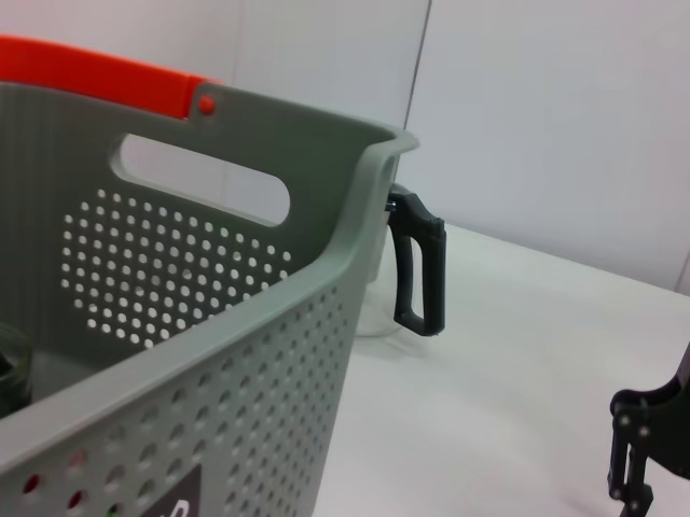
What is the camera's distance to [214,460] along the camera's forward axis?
0.188m

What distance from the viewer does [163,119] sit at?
0.350 meters

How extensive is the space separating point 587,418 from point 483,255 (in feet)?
1.099

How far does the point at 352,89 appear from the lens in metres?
0.764

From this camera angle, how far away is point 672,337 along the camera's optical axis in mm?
638

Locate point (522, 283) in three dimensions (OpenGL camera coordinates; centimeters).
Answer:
(20.0, -2.6, -71.0)

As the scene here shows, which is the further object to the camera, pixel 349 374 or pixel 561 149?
pixel 561 149

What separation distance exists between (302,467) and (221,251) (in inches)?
5.22

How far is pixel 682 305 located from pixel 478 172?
0.290 m

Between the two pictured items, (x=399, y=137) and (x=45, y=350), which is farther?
(x=45, y=350)

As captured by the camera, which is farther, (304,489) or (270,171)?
(270,171)

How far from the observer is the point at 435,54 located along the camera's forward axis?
33.38 inches

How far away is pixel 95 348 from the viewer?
1.324ft

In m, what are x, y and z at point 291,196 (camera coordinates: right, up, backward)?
(-0.022, 0.031, -0.324)

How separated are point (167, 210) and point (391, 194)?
18.7 centimetres

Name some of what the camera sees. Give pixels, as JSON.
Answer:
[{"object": "black handle", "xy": [418, 264]}]

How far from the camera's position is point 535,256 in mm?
813

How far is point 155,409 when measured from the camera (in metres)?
0.154
